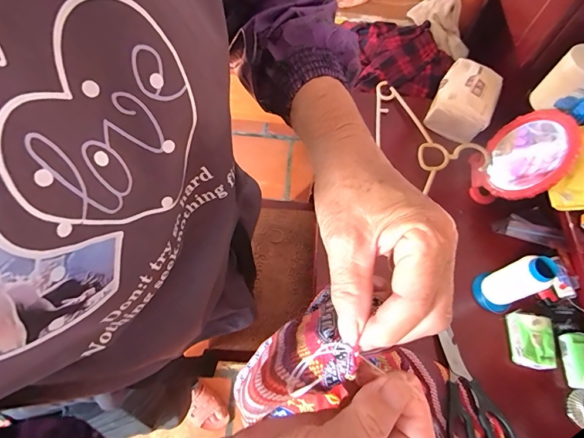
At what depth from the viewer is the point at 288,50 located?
9.76 inches

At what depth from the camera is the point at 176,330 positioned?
0.246m

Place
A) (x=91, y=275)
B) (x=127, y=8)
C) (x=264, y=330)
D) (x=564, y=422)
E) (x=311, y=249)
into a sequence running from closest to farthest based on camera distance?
(x=127, y=8), (x=91, y=275), (x=564, y=422), (x=264, y=330), (x=311, y=249)

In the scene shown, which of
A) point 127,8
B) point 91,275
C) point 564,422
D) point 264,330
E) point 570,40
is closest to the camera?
point 127,8

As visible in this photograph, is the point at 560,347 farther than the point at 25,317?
Yes

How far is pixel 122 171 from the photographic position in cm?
15.4

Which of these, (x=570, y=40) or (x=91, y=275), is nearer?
(x=91, y=275)

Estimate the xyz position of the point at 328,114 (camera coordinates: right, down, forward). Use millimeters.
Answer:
(23, -65, 222)

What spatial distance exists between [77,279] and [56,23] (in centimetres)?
9.8

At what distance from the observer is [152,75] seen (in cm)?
14.8

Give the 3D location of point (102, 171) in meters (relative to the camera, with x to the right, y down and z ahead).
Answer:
(-0.077, -0.019, 0.144)

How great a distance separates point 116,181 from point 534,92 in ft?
2.156

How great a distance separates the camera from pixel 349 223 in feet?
0.627

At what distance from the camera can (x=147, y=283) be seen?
195 mm

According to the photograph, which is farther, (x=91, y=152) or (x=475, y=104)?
(x=475, y=104)

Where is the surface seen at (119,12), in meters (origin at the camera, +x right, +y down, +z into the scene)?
(-0.064, -0.077, 0.132)

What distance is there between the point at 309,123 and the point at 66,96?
0.462 feet

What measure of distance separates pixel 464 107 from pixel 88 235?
2.110 ft

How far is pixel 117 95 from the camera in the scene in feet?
0.469

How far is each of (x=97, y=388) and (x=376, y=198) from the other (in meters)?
0.234

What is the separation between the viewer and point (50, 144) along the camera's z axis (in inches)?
4.93

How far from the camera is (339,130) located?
0.215 metres

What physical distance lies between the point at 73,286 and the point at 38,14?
4.03 inches
